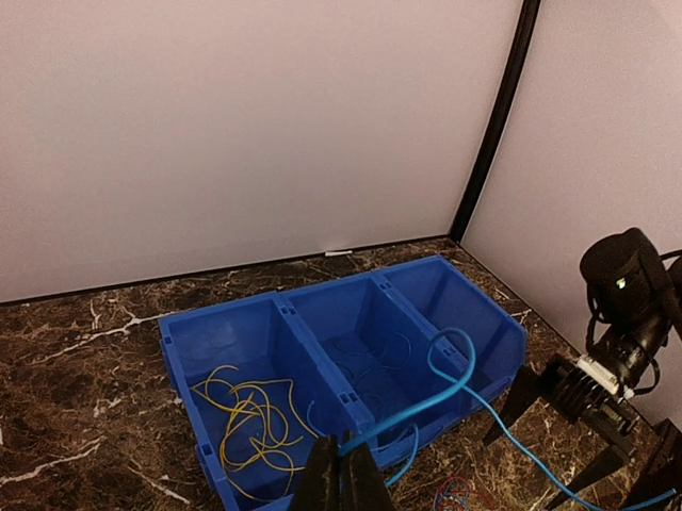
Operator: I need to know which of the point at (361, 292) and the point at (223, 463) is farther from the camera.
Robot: I'd go with the point at (361, 292).
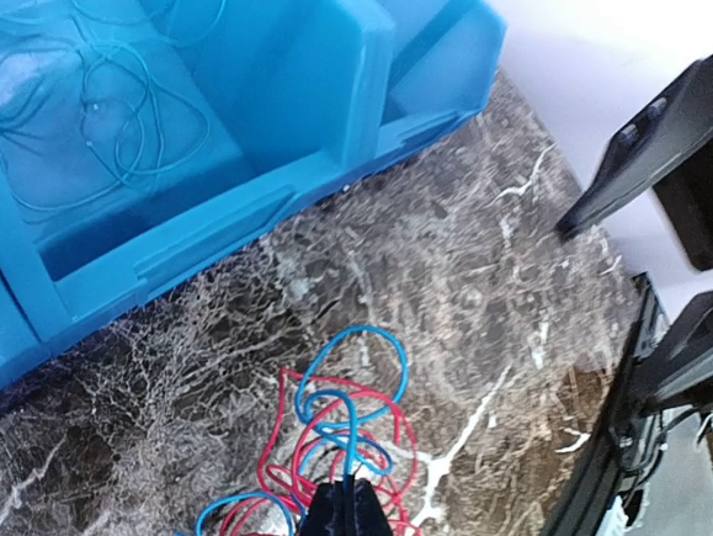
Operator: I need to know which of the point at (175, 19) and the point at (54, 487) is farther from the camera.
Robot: I'd go with the point at (175, 19).
